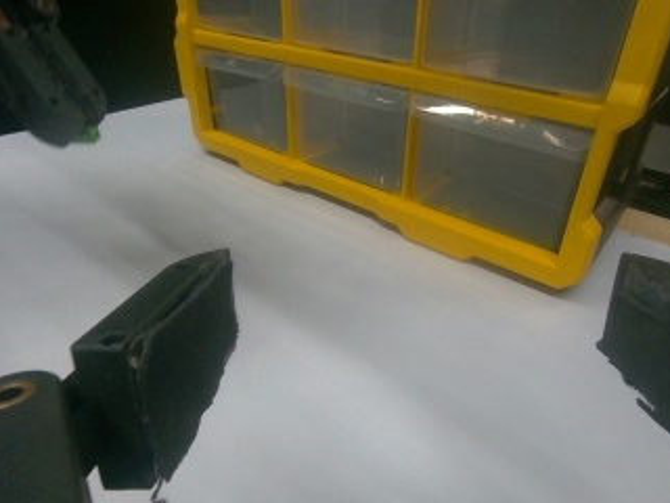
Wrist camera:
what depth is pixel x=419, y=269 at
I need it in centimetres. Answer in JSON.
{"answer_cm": 31.0}
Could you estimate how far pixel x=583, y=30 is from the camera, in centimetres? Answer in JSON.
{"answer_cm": 21.9}
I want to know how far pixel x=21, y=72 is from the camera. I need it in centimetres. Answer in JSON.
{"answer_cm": 17.3}
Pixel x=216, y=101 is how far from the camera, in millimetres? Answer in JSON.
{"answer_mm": 459}
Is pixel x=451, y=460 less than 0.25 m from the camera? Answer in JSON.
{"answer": true}
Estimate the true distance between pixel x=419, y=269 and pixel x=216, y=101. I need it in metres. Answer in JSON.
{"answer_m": 0.279}
